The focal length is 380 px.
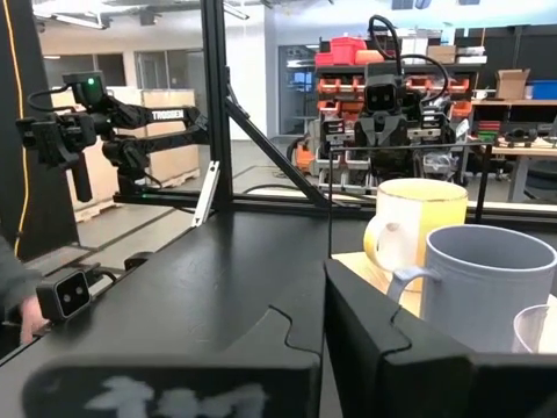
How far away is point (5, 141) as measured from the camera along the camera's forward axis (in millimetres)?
2306

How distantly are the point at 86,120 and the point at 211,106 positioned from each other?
0.249 meters

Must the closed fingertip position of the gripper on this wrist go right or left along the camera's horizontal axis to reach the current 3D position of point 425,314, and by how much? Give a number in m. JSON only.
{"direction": "right", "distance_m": 0.096}

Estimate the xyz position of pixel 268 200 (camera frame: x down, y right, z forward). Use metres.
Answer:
(-0.019, -0.021, 0.824)

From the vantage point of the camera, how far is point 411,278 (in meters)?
0.254

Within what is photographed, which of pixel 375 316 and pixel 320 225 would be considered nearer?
pixel 375 316

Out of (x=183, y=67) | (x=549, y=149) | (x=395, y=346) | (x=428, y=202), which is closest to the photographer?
(x=395, y=346)

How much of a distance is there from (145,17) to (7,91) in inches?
106.54

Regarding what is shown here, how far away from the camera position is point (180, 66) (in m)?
4.578

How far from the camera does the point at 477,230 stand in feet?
0.979

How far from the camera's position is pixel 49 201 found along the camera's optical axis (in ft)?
8.476

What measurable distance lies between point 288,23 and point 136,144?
14.265 feet

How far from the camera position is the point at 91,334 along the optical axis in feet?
1.319

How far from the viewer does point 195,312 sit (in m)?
0.437

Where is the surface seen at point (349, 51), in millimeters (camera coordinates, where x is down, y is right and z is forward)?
(-918, 418, 2160)

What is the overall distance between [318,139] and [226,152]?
5.319ft

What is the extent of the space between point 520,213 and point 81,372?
844 millimetres

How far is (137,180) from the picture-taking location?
87.8 centimetres

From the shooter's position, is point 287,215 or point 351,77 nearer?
point 287,215

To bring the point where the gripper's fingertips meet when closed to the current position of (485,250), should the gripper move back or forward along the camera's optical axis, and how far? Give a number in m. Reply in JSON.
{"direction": "forward", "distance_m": 0.186}

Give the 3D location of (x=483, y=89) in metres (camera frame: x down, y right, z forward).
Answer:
(-1.144, 1.972, 3.517)

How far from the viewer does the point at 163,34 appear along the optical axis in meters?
4.532

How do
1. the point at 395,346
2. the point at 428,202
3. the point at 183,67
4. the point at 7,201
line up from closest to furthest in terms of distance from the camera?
the point at 395,346 → the point at 428,202 → the point at 7,201 → the point at 183,67

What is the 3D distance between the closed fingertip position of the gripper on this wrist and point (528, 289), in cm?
18.5

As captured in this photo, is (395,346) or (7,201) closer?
(395,346)

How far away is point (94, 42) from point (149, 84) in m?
0.790

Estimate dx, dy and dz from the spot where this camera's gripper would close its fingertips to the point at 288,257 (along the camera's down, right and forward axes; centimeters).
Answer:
(5.6, 0.3, 46.9)
